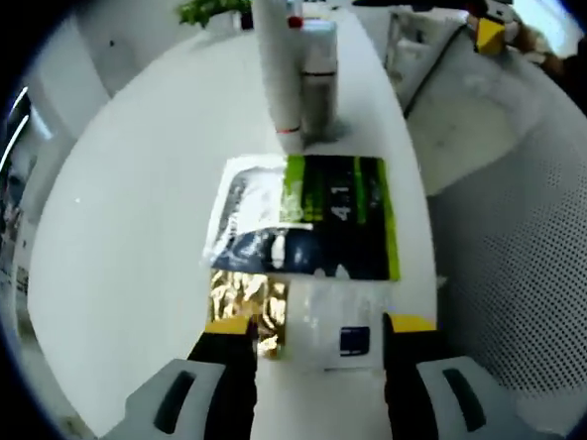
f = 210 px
Q1. Estimate depth: point column 309, row 294. Give it in inches.
A1. It's about 5.7 inches away.

Q2. What is the depth value of point column 334, row 327? Give it in inches.
A2. Roughly 5.2 inches from the viewpoint.

Q3. Any idea how far point column 302, row 94 is from point column 334, row 327? Give it in inches.
A3. approx 7.2 inches

Q4. I'd like to know which is nearer the camera: point column 373, row 88 or point column 254, row 203.
A4. The closer one is point column 254, row 203.

Q5. Which is the more distant of point column 302, row 94 and point column 182, row 201?
A5. Point column 182, row 201 is further.

Q6. Camera-to-point column 157, row 340 range? Give it in inches.
A6. 5.5 inches, roughly.

Q7. Judging from the image, how far is point column 157, row 340 from point column 373, row 88? Give it in inches.
A7. 16.2 inches or so.

